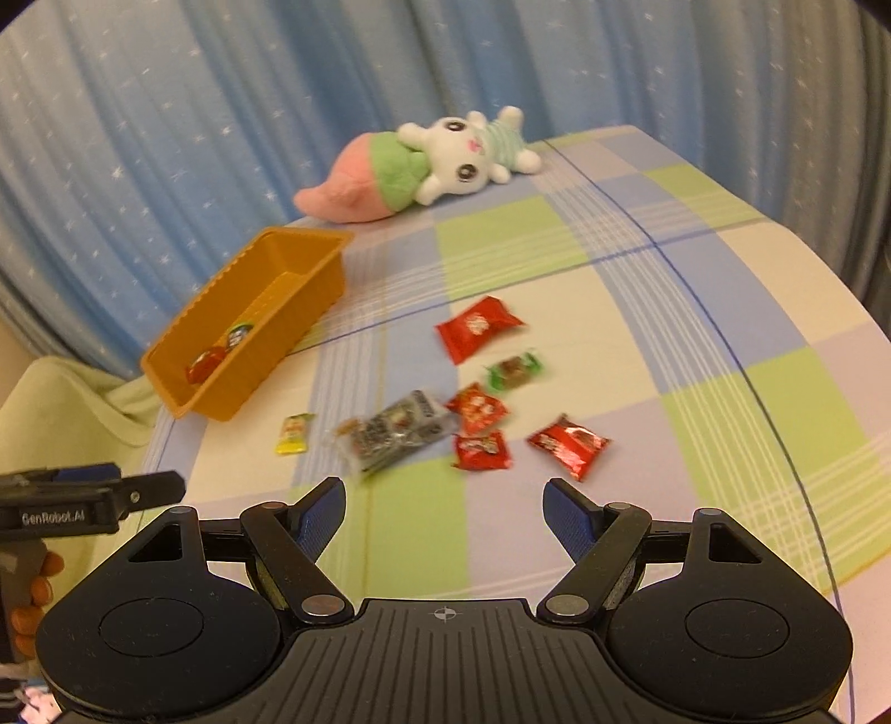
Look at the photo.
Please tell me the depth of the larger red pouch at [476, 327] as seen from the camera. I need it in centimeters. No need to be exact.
34 cm

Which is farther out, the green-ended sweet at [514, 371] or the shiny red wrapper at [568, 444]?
The green-ended sweet

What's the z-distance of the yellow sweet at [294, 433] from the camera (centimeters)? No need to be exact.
35 cm

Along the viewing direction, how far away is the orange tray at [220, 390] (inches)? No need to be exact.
15 in

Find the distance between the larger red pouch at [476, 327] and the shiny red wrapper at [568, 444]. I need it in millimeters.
133 mm

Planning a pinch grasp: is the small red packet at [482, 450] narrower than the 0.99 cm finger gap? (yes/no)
No

